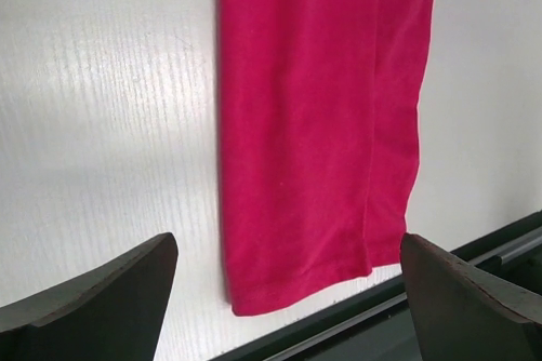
Could you estimate how far the cloth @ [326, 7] is from the camera (centimetres)? Tell me briefly.
=> Looks like 27.1 cm.
What's the sideways correction so the jaws line up with the cloth (centimetres)? Answer in a sentence.
=> It's 2.9 cm right.
